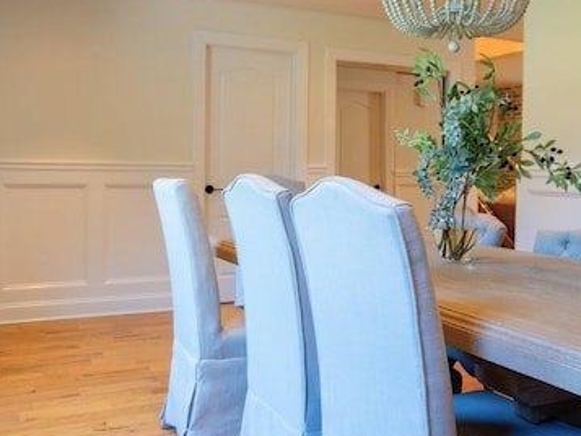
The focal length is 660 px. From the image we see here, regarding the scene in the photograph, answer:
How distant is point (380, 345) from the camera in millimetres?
1287

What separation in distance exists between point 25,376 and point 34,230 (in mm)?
1448

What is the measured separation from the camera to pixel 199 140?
4989 mm

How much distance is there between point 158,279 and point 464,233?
315cm

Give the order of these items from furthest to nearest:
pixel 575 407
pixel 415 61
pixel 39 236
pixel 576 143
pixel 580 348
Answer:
pixel 39 236 → pixel 576 143 → pixel 415 61 → pixel 575 407 → pixel 580 348

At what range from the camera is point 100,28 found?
468cm

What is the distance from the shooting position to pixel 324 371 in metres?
1.51

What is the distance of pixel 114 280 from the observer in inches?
191

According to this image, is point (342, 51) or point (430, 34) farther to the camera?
point (342, 51)

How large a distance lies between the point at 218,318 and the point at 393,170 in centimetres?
394

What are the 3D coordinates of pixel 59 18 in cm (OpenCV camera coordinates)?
(-158, -137, 459)

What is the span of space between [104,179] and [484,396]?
363 cm

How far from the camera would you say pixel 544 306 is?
1.51 m

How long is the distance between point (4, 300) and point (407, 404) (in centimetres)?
396

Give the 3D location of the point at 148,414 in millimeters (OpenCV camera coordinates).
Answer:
(-598, 832, 2918)

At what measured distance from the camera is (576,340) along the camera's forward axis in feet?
3.93

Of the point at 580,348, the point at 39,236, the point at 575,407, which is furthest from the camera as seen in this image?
the point at 39,236

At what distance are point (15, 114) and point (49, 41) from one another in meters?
0.55

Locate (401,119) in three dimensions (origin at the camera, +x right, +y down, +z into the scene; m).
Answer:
(1.05, -0.93, 6.16)

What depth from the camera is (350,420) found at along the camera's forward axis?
1426mm

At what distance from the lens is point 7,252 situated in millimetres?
4582

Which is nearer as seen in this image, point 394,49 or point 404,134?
point 404,134

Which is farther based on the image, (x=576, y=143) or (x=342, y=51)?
(x=342, y=51)
